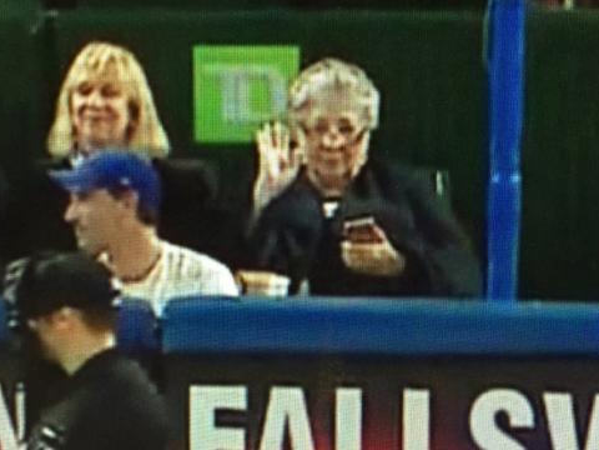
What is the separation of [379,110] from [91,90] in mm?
822

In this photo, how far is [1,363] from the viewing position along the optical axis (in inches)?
217

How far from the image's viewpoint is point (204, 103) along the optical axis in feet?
27.5

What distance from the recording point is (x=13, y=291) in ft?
18.6

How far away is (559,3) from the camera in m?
8.83

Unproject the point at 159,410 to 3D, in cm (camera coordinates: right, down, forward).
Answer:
(-19, 25, 547)

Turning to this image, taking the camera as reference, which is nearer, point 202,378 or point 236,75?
point 202,378

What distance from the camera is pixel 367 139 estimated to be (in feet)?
25.2

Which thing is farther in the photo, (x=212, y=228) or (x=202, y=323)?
(x=212, y=228)

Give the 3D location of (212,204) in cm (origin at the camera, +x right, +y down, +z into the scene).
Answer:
(-17, -4, 790)

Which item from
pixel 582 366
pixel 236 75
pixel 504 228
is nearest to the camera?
pixel 582 366

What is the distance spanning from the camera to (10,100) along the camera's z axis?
8.44 m

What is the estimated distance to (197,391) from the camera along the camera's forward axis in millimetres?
5470

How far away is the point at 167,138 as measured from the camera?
8.25m

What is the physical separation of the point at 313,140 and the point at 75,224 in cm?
50

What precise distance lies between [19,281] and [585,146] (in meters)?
2.82

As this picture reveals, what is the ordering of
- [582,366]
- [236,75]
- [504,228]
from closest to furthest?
[582,366]
[504,228]
[236,75]

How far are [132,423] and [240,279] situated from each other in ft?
5.65

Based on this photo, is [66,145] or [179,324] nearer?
[179,324]

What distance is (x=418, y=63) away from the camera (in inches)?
330

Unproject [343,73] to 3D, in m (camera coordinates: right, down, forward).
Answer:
(0.08, -0.29, 7.78)

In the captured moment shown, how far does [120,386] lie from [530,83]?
301 cm

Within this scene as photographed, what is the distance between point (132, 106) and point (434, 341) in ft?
7.88
